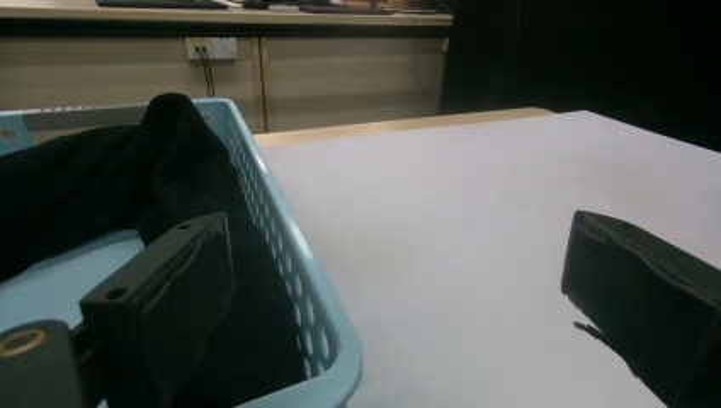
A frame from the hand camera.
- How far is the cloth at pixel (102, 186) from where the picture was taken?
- 25.4 cm
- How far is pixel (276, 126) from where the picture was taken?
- 159.5 cm
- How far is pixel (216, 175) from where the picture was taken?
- 25.6 cm
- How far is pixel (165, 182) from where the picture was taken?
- 22.7 cm
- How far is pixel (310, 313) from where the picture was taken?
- 13.9 cm
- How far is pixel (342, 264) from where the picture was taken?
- 25.7 cm
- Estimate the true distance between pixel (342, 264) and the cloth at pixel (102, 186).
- 17.5 cm
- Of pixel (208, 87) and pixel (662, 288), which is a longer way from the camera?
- pixel (208, 87)
